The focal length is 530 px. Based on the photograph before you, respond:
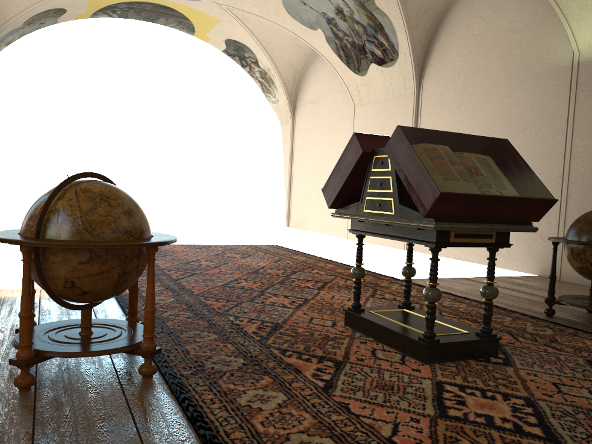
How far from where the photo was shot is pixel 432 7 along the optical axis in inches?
516

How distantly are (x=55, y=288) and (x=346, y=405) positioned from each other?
6.91ft

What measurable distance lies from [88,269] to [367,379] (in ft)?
6.94

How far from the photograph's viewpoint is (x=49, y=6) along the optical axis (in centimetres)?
1670

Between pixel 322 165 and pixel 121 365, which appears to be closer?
pixel 121 365

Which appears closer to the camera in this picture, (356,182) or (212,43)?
(356,182)

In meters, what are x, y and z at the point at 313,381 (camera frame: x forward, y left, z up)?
(3.82, -0.13, -1.15)

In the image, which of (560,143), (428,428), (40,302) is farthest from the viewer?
(560,143)

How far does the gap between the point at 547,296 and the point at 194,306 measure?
4.34 m

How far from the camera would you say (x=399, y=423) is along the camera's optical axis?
317cm

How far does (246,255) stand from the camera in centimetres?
1120

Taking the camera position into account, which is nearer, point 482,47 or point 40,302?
point 40,302

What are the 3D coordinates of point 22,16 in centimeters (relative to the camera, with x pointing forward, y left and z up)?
(1637, 831, 624)

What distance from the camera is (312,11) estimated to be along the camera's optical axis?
15.3m

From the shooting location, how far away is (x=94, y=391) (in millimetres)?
3497

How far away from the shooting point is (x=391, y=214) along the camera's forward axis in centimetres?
463

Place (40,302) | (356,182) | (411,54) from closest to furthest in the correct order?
(356,182), (40,302), (411,54)

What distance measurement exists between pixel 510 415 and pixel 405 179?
190 cm

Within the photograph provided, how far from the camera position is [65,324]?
4216mm

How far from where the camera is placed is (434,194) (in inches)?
157

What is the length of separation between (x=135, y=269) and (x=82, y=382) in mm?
835

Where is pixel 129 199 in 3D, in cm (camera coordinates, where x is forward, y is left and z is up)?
(388, 120, 16)

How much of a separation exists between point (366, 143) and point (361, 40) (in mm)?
10883
